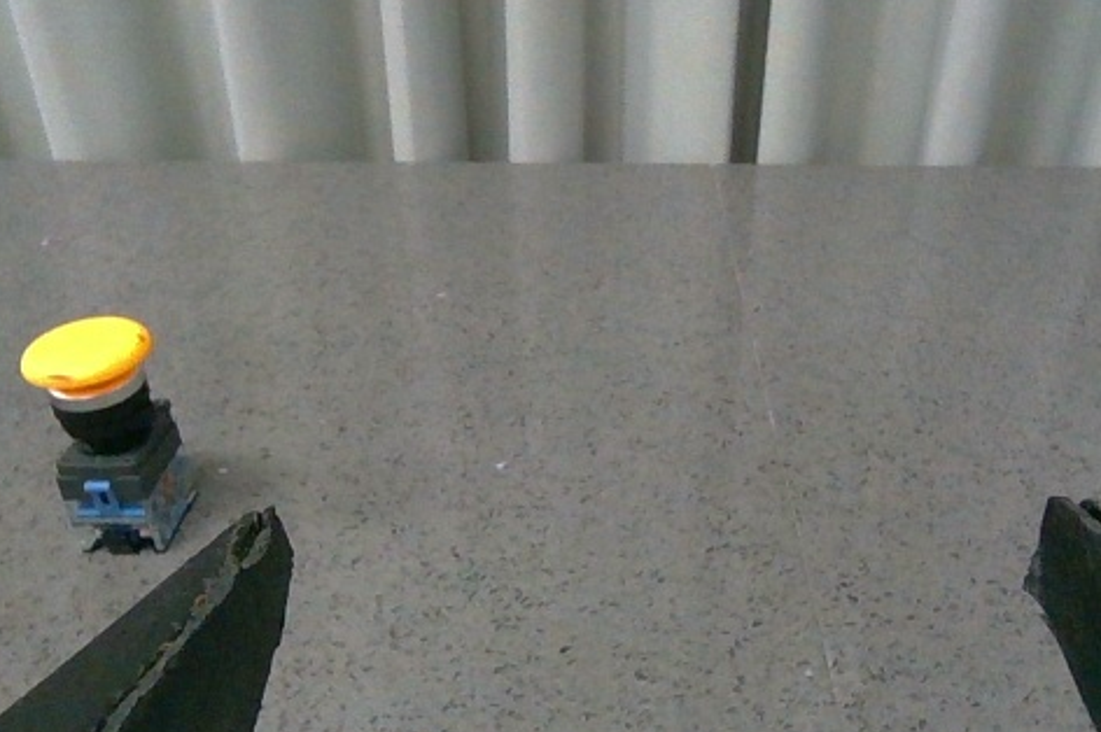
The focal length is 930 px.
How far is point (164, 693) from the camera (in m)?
0.074
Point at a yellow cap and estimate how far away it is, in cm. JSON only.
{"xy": [89, 355], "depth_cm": 29.2}
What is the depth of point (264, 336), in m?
0.454
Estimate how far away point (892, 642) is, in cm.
29.1
